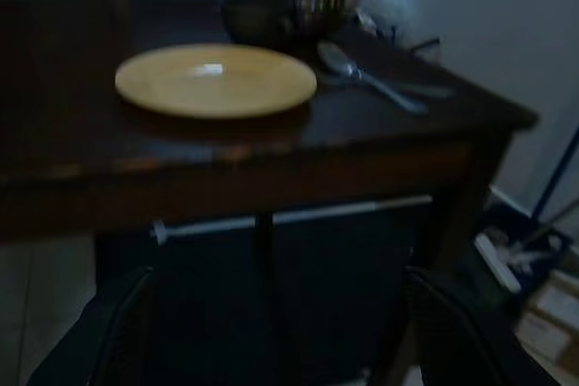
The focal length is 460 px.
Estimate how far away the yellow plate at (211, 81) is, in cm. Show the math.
True size ≈ 19.3 cm
Endpoints: (115, 81), (315, 81)
Apparent size = 315 − 115 = 200 px
Distance from the camera = focal length × true size ÷ apparent size = 460 × 19.3 ÷ 200 = 44.4 cm
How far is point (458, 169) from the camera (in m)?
0.460
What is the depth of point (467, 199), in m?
0.495
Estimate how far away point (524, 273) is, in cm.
117.6
